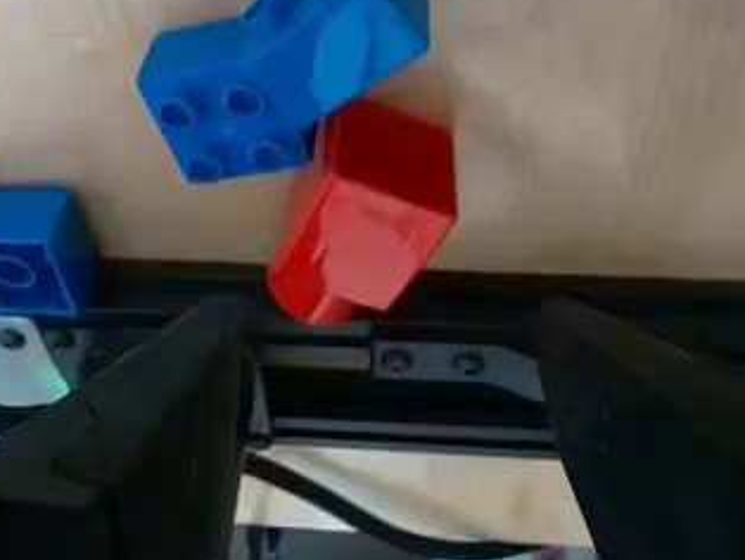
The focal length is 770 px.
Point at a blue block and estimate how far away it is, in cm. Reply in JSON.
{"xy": [15, 236], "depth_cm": 20.4}
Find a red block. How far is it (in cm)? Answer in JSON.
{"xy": [373, 198], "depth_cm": 17.1}
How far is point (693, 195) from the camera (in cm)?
20.2
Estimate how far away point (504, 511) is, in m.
0.34
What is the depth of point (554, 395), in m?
0.10
